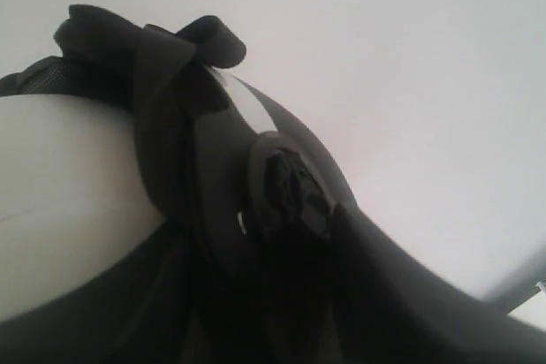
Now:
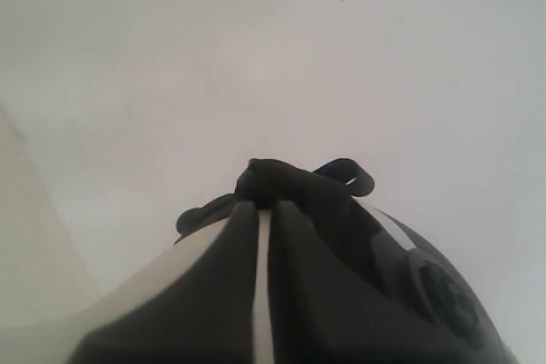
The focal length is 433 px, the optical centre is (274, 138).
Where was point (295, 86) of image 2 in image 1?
out of view
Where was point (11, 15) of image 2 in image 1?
out of view
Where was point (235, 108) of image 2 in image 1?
[65, 6]
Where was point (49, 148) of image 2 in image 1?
out of view
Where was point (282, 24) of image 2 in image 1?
out of view
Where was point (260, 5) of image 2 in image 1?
out of view
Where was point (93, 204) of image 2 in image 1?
out of view
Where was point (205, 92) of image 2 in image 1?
out of view
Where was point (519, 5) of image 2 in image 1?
out of view
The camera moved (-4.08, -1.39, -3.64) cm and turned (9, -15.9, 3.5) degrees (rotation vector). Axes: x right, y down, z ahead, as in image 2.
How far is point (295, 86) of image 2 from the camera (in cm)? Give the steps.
Same point in image 1: out of view, so can't triangulate
Depth by eye ≈ 57.7 cm
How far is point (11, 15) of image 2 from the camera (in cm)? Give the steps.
Same point in image 1: out of view, so can't triangulate
Depth by eye ≈ 50.4 cm
